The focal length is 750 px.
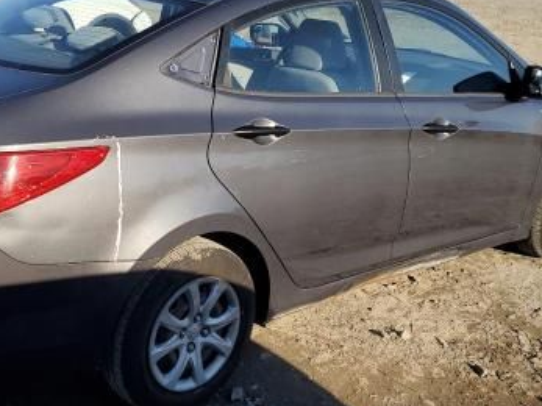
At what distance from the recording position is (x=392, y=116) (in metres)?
3.35

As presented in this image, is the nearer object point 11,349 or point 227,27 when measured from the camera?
point 11,349

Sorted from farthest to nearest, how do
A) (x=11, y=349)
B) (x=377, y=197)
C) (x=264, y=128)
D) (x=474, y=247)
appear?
(x=474, y=247)
(x=377, y=197)
(x=264, y=128)
(x=11, y=349)

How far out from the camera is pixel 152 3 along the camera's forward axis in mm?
2983

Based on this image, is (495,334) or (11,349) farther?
(495,334)

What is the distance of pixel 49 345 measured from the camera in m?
2.39

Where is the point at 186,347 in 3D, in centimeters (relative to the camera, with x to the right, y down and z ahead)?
(-32, 54, 283)

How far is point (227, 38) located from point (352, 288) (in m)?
1.33

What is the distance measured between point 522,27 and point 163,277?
812 inches

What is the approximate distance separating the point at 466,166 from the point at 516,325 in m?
0.90

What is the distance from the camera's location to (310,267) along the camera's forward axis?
10.5ft

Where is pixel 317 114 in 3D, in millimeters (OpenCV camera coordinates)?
(186, -355, 3036)

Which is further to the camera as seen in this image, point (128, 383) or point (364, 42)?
point (364, 42)

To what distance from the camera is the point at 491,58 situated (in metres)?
4.07

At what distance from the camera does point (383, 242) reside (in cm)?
349

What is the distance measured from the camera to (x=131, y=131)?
2448 mm

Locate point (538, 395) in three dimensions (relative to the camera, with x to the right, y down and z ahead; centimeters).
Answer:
(115, 83, 343)

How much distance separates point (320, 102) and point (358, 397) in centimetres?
124

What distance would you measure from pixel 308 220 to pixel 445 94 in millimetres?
1122

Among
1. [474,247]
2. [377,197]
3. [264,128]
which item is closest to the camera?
[264,128]

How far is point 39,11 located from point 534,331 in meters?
2.87

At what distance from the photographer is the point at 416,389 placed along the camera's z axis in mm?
3350

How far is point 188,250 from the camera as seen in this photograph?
2.66m
